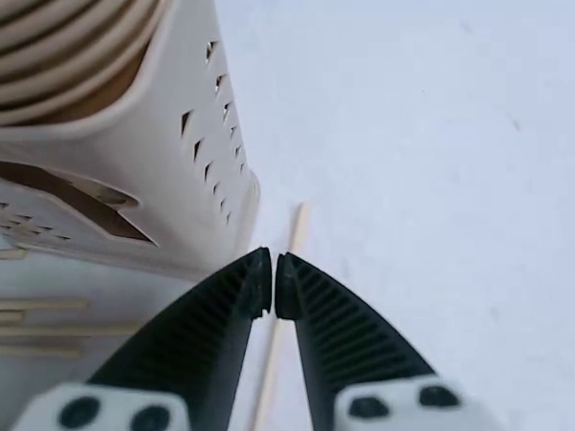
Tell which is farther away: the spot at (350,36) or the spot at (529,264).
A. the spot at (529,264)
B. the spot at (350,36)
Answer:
B
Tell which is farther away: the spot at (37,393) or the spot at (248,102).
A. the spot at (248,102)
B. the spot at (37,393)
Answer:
A
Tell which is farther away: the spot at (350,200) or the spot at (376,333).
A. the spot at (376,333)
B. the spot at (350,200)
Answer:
B
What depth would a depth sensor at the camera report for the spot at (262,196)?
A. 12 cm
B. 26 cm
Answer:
B
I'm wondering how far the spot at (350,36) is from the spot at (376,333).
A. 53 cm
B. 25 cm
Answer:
B
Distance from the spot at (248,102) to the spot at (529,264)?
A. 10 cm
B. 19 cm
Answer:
B
